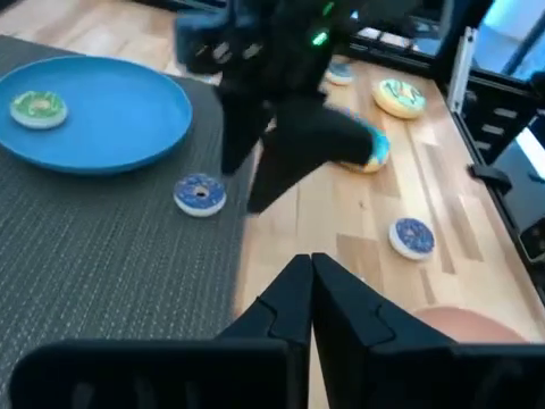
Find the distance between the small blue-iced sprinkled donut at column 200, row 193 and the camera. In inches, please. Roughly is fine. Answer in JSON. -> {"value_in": 14}
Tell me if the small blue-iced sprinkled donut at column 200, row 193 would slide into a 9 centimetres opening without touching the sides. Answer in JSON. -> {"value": true}
